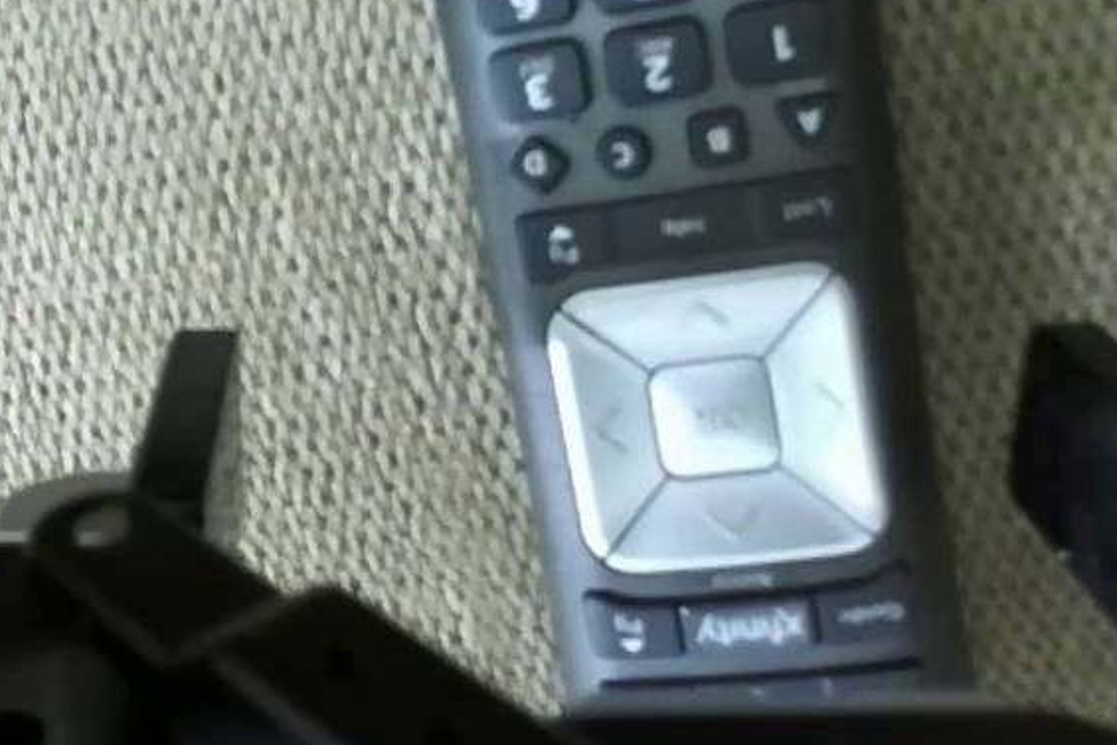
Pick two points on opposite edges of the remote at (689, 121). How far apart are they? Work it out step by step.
True span ≈ 4.5 cm
Endpoints: (467, 149), (885, 98)
Span in pixels = √((885 - 467)² + (149 - 98)²) = 421 px
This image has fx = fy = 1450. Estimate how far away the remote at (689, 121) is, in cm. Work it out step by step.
Distance = focal length × true span / span in pixels = 1450 × 4.5 / 421 = 15.5 cm
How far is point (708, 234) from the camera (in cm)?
15.6
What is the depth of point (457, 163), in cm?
18.4
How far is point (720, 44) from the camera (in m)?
0.153
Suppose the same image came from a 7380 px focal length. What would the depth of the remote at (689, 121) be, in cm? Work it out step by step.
Distance = focal length × true span / span in pixels = 7380 × 4.5 / 421 = 78.9 cm
